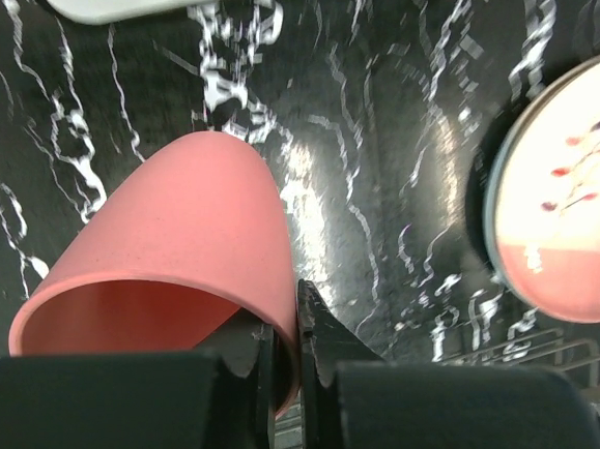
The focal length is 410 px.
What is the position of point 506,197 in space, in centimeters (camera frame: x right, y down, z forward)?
(14.9, -2.0, 29.1)

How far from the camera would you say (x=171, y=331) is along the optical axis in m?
0.144

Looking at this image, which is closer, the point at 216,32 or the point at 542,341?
the point at 216,32

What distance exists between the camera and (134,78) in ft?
0.819

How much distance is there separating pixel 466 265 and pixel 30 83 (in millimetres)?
332

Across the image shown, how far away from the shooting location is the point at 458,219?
31.3 centimetres

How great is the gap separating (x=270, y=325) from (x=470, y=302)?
292mm

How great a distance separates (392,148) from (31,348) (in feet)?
0.806

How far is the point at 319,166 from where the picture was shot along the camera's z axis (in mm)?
284

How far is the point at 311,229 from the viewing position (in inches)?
11.69

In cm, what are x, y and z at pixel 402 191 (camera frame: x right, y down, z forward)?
(7.6, -2.4, 29.9)

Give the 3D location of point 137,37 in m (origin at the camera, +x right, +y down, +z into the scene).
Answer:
(-0.099, -0.113, 0.243)

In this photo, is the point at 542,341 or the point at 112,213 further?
the point at 542,341

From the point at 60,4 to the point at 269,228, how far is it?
0.196 m

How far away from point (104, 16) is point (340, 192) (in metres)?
0.182

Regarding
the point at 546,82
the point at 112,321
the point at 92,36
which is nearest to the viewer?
the point at 112,321

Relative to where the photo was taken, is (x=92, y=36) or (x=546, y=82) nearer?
(x=92, y=36)

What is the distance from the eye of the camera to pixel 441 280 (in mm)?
328

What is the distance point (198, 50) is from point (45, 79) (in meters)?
0.094

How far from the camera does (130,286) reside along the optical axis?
0.463ft

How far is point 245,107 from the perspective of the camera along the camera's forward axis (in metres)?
0.265

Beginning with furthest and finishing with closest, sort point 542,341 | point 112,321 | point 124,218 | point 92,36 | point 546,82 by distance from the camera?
point 542,341
point 546,82
point 92,36
point 112,321
point 124,218

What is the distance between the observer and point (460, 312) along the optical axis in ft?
1.114
